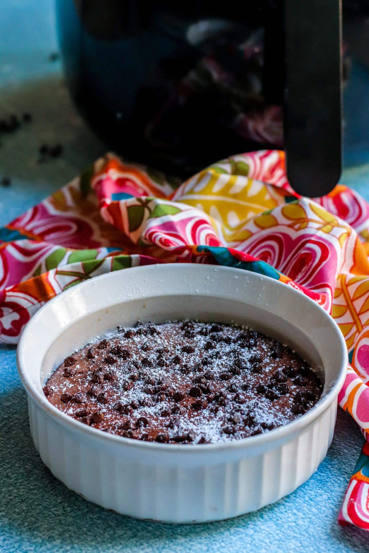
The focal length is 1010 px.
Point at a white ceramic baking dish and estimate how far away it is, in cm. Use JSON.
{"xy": [181, 465], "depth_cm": 48.1}
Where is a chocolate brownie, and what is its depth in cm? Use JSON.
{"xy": [185, 384], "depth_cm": 57.7}
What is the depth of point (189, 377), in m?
0.583
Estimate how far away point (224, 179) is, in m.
0.753
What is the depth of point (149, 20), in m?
0.743
